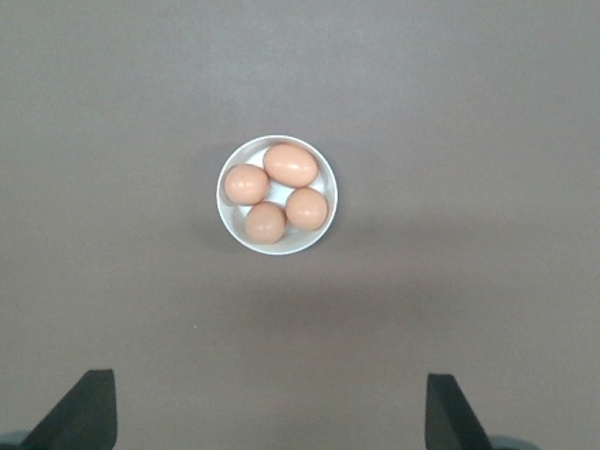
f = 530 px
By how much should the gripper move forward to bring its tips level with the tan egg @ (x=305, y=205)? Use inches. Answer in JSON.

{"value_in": 14.3}

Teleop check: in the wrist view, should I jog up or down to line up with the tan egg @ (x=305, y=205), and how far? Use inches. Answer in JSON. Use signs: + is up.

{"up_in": 0.2}

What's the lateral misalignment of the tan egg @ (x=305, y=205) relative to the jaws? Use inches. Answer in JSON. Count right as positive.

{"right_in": 0.3}

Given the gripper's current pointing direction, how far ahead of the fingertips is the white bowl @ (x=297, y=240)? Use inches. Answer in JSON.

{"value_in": 14.6}

